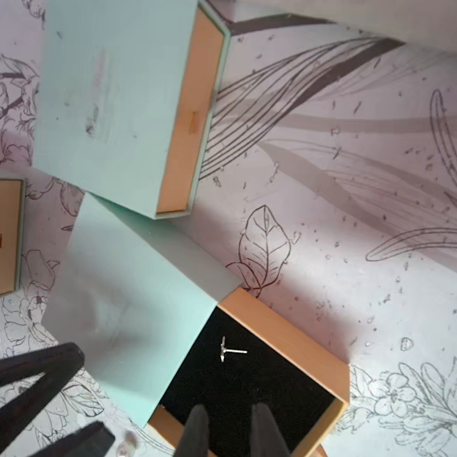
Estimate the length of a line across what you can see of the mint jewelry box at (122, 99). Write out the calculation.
True span ≈ 9.6 cm
Edges: (38, 90), (212, 109)
Span in pixels = sqrt((212 - 38)^2 + (109 - 90)^2) = 175 px
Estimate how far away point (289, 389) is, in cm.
15.3
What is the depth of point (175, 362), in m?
0.16
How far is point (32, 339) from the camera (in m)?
0.26
